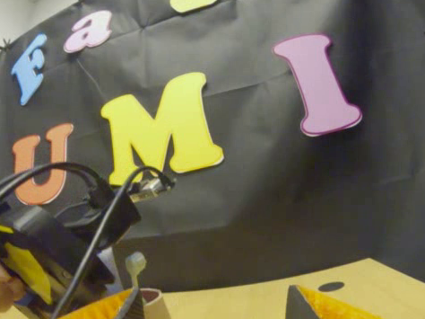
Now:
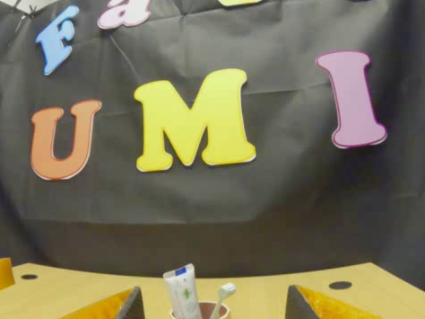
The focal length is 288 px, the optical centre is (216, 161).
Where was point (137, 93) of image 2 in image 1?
[103, 111]
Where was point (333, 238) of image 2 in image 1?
[321, 236]
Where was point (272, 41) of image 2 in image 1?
[229, 40]
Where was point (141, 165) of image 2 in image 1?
[113, 181]
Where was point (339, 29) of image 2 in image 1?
[295, 16]
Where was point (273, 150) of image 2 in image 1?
[241, 149]
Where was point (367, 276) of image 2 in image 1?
[363, 274]
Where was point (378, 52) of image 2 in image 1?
[340, 33]
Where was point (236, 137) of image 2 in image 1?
[201, 141]
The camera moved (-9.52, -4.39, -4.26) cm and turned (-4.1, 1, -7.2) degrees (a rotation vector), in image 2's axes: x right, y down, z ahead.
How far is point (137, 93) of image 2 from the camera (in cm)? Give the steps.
In image 1: (103, 111)
Lens distortion: too large to triangulate
Estimated depth ≈ 92.4 cm
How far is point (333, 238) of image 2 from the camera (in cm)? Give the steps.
In image 1: (321, 236)
Lens distortion: too large to triangulate
Estimated depth ≈ 69.3 cm
